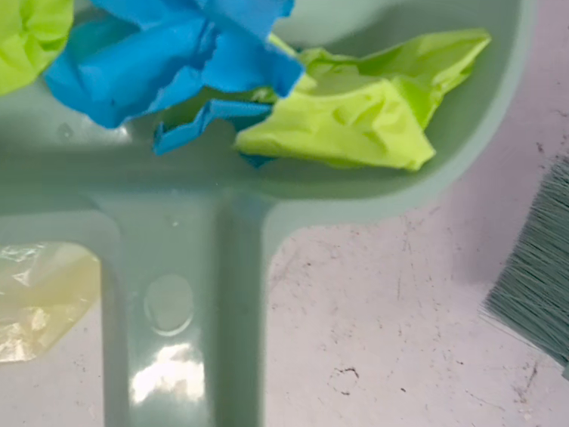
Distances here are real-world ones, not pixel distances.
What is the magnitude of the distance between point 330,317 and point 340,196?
364 mm

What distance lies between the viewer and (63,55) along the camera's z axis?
91 mm

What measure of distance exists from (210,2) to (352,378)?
385mm

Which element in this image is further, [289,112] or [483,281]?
[483,281]

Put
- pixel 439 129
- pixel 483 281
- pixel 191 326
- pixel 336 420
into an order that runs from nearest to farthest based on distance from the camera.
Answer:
pixel 191 326 → pixel 439 129 → pixel 336 420 → pixel 483 281

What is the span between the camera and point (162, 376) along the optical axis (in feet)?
0.277

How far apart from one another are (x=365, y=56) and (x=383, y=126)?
0.036 m

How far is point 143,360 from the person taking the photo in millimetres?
82

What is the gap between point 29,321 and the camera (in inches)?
8.34

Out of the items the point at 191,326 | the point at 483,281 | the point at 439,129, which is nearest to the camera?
the point at 191,326

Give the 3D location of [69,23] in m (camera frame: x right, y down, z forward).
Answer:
(-0.040, -0.034, 0.089)

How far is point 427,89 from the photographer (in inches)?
4.17

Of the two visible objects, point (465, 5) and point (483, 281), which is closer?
point (465, 5)

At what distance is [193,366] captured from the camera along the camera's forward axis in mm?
87

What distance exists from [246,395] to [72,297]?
156 millimetres

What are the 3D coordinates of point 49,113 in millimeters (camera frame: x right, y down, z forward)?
(-45, -19, 92)

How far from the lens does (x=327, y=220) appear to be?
8.9cm

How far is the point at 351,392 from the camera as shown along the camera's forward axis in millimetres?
439

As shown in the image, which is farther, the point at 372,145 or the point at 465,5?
the point at 465,5

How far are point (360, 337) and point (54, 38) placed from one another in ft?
1.293

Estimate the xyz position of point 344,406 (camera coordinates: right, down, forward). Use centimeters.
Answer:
(4.3, 14.4, 43.5)

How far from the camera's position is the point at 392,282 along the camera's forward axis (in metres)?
0.463
